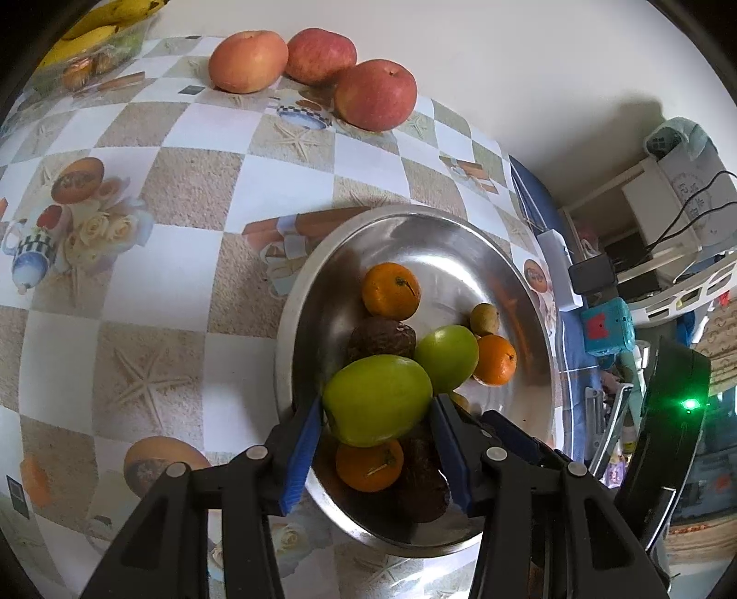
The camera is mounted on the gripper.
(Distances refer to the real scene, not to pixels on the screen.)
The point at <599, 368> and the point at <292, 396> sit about 19.8 in from each other.
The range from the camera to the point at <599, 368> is 14.7 in.
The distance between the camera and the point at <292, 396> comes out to 4.3 in.
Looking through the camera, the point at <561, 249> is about 12.5 in away.
